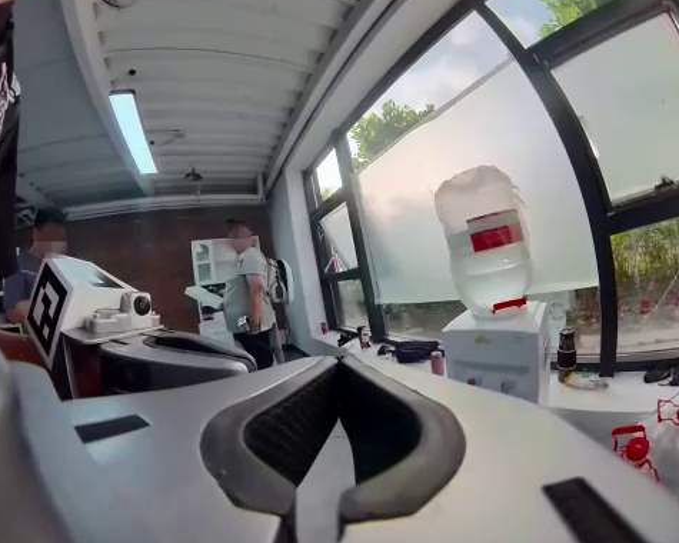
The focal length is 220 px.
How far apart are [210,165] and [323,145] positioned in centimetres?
164.1

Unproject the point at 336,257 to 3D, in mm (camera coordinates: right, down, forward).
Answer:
(-35, -166, 2636)

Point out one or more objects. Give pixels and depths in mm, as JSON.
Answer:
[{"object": "dispenser", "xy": [501, 352], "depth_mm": 529}]

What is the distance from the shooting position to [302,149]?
2336mm

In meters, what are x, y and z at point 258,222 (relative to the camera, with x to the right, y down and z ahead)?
(-1.346, -0.802, 3.377)

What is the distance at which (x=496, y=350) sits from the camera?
0.540 meters

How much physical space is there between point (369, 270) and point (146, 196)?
3468 mm

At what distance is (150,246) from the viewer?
2.621m

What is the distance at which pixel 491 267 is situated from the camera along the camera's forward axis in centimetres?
57.4

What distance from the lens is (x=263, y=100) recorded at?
1.723m

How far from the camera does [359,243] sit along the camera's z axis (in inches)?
80.54

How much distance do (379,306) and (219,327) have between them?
203.1 centimetres

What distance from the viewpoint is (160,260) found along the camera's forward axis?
268.2 centimetres

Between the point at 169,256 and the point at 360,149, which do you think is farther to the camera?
the point at 169,256

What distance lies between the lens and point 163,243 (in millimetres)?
2707

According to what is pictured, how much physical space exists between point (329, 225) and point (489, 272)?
223.8cm

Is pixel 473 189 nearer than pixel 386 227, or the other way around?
pixel 473 189

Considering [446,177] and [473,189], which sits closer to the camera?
[473,189]
